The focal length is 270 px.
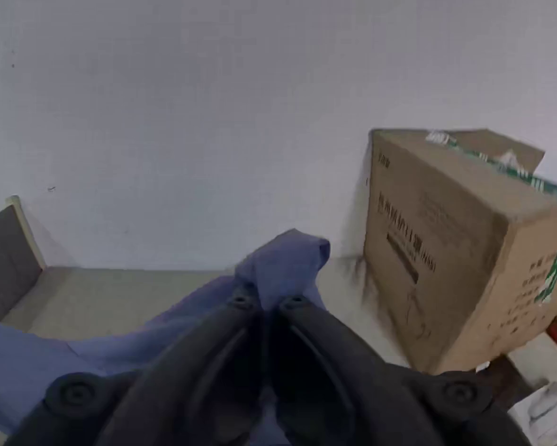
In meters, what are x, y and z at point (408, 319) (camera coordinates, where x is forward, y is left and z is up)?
(0.692, -0.365, -0.285)

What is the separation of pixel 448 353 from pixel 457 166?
0.424 meters

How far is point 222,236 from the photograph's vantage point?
100.3 cm

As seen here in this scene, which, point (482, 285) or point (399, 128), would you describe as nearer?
point (482, 285)

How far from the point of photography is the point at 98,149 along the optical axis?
0.799 meters

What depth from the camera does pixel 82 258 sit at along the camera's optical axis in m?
1.031

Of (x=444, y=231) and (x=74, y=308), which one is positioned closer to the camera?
(x=444, y=231)

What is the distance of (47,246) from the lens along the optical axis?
0.995 m

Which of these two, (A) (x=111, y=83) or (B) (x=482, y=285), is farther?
(A) (x=111, y=83)

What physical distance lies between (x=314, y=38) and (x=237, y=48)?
0.241m

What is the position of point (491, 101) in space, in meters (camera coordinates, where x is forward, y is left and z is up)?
(0.783, -0.870, 0.435)

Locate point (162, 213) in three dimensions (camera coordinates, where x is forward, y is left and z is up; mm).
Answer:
(939, 428, 27)

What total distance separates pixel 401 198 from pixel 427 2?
27.09 inches

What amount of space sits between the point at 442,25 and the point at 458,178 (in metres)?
0.648

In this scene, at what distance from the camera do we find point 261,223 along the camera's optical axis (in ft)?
3.240

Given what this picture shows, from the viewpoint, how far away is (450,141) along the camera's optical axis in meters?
0.720

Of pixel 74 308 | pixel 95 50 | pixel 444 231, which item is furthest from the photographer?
pixel 74 308

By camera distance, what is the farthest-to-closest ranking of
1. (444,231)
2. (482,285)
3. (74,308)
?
(74,308), (444,231), (482,285)

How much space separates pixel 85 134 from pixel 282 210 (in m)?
0.780

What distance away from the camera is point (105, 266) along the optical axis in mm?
1054

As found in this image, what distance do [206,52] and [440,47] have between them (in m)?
0.808

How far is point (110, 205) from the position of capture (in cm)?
91.1

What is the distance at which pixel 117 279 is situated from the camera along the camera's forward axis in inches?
38.85
